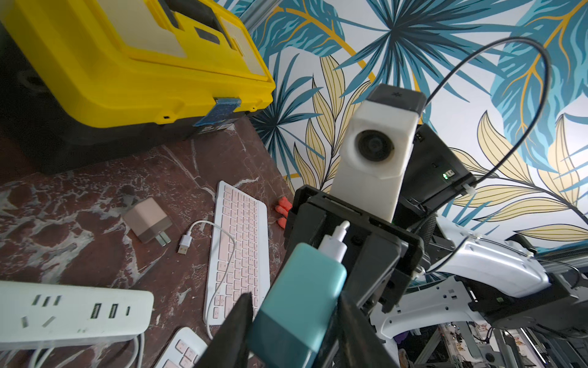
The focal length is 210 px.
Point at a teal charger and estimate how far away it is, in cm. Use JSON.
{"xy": [288, 327], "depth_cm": 7.7}
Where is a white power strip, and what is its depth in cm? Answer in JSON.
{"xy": [50, 316], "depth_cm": 17.5}
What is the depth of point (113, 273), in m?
0.24
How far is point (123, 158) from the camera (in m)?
0.30
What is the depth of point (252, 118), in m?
0.73
